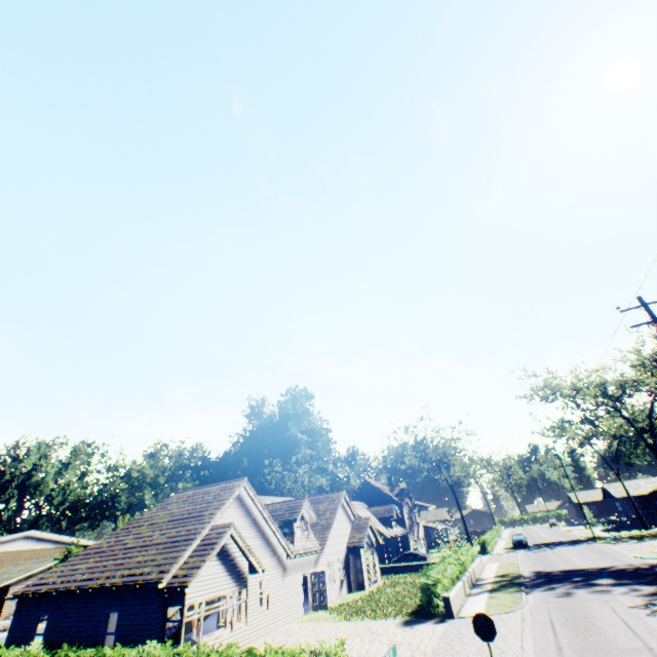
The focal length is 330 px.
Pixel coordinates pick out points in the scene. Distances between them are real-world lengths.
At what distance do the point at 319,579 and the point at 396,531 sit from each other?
23.7m

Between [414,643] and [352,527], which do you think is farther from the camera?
[352,527]

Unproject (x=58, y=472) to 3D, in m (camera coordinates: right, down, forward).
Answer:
(-56.05, 29.88, 68.06)

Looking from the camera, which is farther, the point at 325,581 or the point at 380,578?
the point at 380,578

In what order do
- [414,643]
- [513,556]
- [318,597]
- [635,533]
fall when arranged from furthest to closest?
[635,533]
[513,556]
[318,597]
[414,643]

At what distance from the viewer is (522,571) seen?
90.8 feet

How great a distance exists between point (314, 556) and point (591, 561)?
24032mm

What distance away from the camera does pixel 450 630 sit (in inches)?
595

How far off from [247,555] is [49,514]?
214 ft

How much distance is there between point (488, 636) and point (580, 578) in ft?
73.2

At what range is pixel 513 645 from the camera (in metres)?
12.5

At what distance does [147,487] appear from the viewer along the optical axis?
212 feet

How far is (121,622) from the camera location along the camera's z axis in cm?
1405

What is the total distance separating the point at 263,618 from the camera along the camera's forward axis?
18.6m

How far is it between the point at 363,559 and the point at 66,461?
74209 mm

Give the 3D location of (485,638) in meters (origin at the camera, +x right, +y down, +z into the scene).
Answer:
(3.58, 7.08, 7.51)

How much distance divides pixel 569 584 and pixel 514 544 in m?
27.4

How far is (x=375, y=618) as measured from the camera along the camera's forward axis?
61.4 ft

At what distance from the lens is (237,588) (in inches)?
641

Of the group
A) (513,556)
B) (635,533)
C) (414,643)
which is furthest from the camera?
(635,533)

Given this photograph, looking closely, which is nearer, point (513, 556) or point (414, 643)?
point (414, 643)

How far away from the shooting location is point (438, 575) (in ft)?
60.7

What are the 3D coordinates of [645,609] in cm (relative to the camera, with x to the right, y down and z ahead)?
(1419, 1258, 1472)
